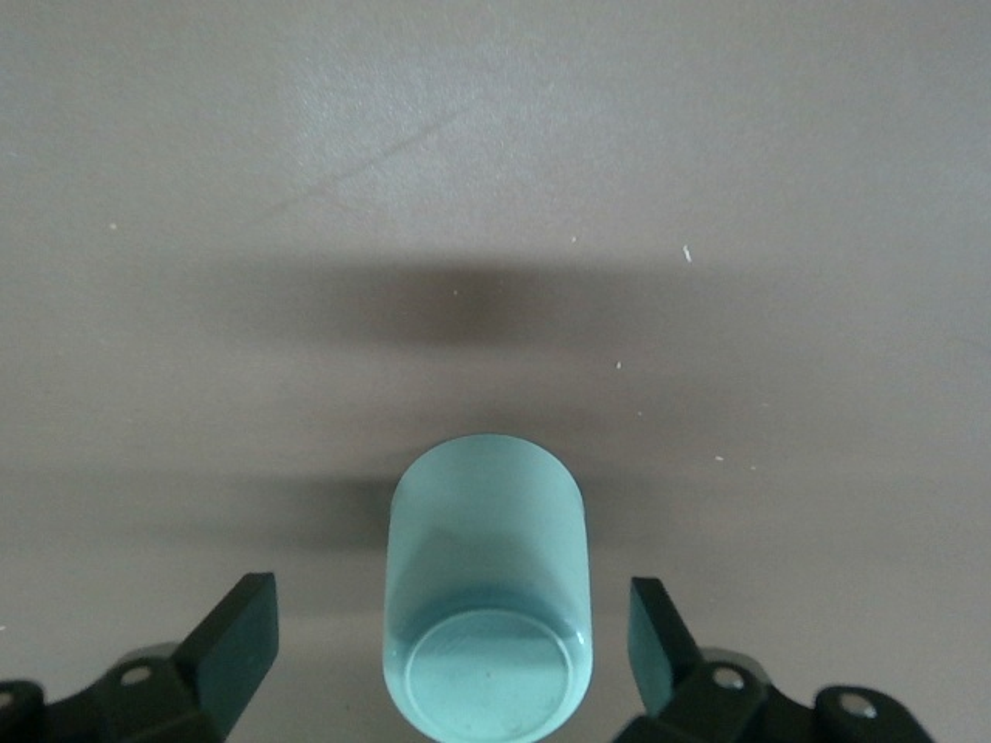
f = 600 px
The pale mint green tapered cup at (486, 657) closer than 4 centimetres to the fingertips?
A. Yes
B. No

A

